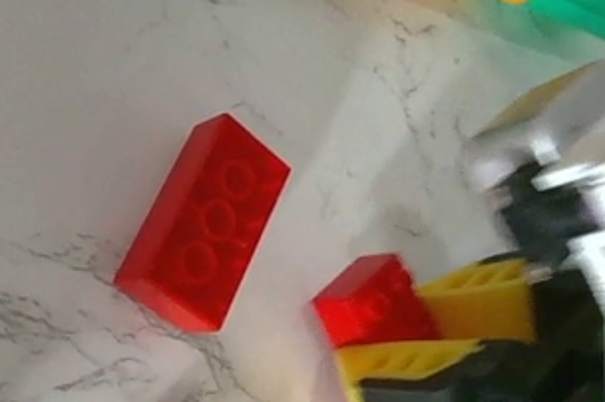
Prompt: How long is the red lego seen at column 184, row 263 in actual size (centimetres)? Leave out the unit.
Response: 6.5

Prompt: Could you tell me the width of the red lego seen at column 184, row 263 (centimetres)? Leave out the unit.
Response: 3.6

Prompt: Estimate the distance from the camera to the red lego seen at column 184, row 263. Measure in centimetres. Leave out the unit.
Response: 23.7

